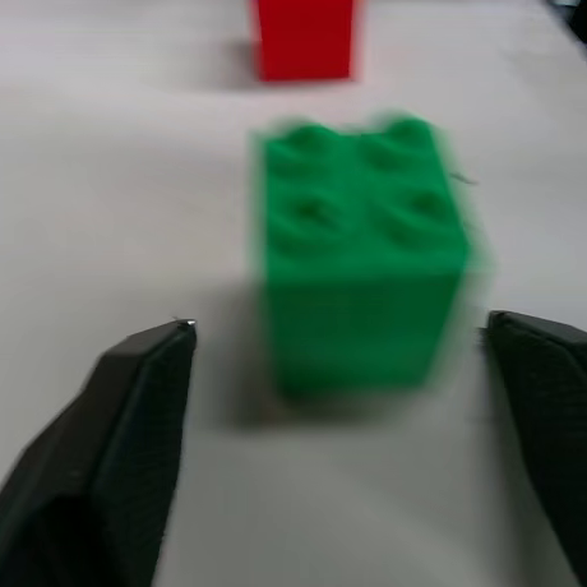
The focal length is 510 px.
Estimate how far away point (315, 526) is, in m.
0.085
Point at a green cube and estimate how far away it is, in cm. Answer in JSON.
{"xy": [366, 245], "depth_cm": 7.4}
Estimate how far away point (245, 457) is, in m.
0.091
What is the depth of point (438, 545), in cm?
8.3
